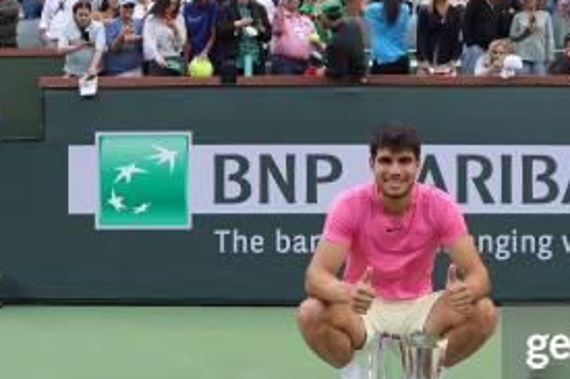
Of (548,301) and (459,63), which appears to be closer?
(548,301)

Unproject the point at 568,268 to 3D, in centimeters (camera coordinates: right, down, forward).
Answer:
(290, 80, 1328)

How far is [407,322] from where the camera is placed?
7.13 metres

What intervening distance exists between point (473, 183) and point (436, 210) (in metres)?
6.40

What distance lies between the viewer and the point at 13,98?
660 inches

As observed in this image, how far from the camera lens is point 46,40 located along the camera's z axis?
59.1ft

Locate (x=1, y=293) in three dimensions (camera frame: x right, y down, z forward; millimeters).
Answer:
(-2908, 1068, 13791)

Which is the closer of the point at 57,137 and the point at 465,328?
the point at 465,328

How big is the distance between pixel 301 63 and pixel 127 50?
6.46 feet

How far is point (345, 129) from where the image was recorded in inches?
533

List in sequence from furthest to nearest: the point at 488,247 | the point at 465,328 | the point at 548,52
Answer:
the point at 548,52 → the point at 488,247 → the point at 465,328

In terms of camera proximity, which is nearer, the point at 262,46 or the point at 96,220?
the point at 96,220

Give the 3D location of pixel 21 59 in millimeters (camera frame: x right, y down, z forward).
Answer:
(-3243, -1611, 16664)

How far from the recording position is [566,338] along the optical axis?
626 cm

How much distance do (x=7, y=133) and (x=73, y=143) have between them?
2.61 m

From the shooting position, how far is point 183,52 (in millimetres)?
15079

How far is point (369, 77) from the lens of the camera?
13.7 metres

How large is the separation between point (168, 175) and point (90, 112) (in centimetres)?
105

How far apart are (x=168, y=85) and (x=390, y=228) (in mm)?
7017

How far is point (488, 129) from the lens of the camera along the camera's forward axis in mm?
13416

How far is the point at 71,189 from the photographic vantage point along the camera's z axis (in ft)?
45.2

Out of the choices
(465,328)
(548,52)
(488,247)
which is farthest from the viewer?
(548,52)

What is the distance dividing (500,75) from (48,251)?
505 cm
